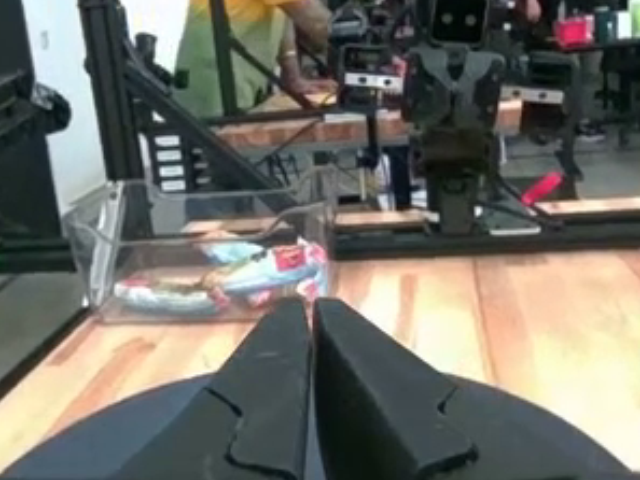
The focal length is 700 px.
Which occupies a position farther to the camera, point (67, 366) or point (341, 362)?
point (67, 366)

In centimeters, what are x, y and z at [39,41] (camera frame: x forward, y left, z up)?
(338.2, 140.9, 99.8)

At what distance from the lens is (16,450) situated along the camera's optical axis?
0.46 m

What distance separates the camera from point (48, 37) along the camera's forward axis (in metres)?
3.41

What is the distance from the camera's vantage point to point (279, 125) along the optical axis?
180.3 cm

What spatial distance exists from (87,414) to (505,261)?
434 mm

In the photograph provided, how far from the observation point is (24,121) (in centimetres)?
88.9

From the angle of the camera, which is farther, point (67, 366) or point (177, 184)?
point (177, 184)

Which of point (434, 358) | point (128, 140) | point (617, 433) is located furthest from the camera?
point (128, 140)

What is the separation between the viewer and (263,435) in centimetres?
6.5

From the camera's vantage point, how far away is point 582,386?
1.615 feet

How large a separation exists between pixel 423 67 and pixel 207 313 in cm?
29.0

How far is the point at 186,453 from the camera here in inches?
2.43

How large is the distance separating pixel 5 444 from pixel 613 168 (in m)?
4.18

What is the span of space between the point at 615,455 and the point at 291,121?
1.47 m

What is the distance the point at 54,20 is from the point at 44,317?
60.91 inches

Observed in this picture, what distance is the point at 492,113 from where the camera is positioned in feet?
1.83

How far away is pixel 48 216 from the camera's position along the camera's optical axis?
11.408 feet

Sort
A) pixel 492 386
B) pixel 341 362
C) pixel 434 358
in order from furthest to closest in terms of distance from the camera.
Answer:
pixel 434 358
pixel 492 386
pixel 341 362

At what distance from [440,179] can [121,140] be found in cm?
35.0

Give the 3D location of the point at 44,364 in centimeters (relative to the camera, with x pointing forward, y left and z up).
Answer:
(58.8, 23.7, -10.7)

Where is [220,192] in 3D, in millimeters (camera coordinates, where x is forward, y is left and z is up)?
(752, 108, 52)

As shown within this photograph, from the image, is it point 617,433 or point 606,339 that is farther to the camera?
point 606,339
